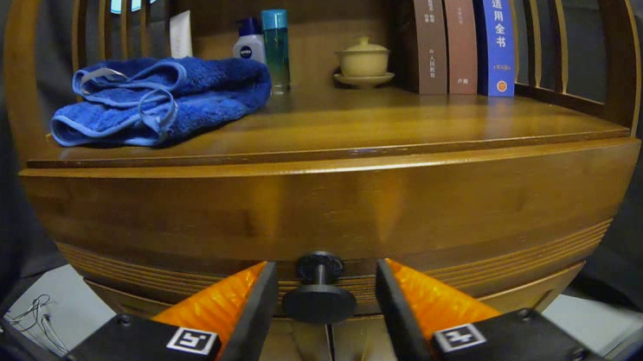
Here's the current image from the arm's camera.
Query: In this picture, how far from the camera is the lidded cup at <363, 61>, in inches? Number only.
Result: 13.4
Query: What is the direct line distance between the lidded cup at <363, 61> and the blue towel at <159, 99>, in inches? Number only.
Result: 10.6
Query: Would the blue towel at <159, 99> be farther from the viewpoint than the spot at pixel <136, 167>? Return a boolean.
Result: True
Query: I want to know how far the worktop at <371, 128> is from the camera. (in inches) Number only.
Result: 6.7
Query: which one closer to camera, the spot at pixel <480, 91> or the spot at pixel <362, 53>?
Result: spot at pixel <480, 91>
